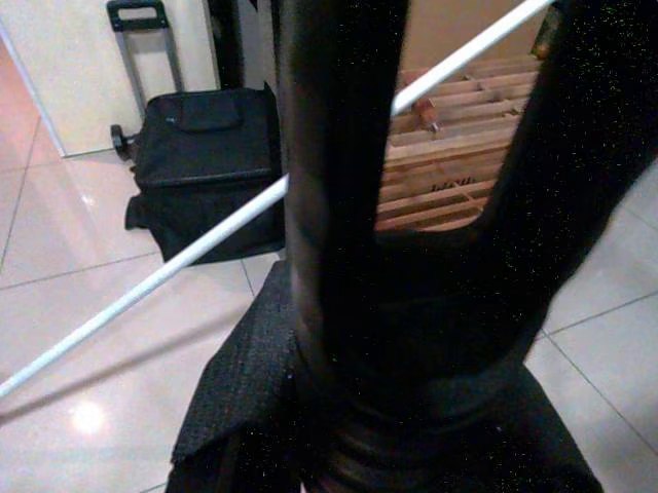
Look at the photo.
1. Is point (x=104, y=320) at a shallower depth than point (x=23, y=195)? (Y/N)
Y.
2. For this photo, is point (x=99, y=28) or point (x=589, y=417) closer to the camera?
Point (x=589, y=417).
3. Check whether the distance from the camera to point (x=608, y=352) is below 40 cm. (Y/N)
N.
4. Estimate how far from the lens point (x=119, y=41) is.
116.3 cm.
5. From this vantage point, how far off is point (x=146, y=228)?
110.6 cm.
